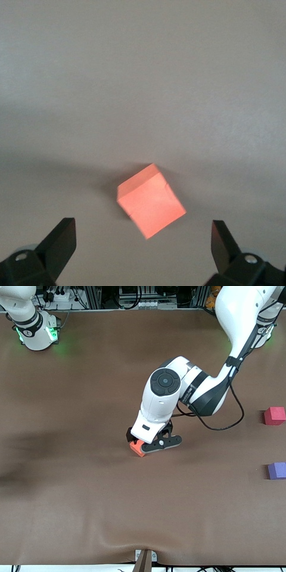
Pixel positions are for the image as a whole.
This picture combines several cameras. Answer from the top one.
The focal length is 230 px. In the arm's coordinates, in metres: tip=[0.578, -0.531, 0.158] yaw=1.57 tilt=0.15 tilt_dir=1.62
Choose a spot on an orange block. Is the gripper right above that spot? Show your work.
Orange block: at (150, 200)
Spot straight below the gripper: (136, 192)
Offset right in the image: about 0.018 m
Offset up in the image: about -0.010 m
Image right, in the arm's axes = (cos(yaw), sin(yaw)) = (cos(1.57), sin(1.57)) = (0.001, 1.000)
Image up, in the arm's axes = (-sin(yaw), cos(yaw)) = (-1.000, 0.001)
Move = offset right * image right + offset up * image up = 0.018 * (0.001, 1.000) + (-0.010) * (-1.000, 0.001) = (0.010, 0.018) m
New position = tip + move = (0.578, -0.531) + (0.010, 0.018) = (0.588, -0.513) m
Distance to move = sqrt(0.010^2 + 0.018^2) = 0.021 m
Lined up (within 0.02 m)? 0.021 >= 0.02, so no
